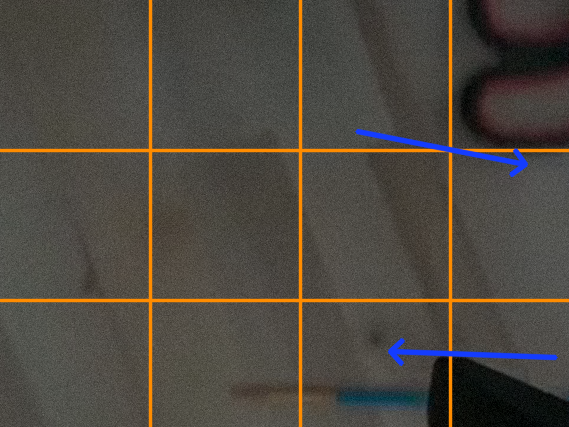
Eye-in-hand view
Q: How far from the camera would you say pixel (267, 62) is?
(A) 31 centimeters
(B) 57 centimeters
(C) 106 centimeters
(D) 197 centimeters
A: A
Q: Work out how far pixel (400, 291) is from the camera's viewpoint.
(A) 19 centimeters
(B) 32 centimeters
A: B
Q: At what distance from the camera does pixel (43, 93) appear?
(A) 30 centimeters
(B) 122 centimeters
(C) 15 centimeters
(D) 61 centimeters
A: A
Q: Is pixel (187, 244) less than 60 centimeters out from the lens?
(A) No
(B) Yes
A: B
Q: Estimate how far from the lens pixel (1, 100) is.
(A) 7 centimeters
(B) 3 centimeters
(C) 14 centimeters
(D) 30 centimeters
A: D
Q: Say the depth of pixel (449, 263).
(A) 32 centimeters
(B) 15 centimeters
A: A
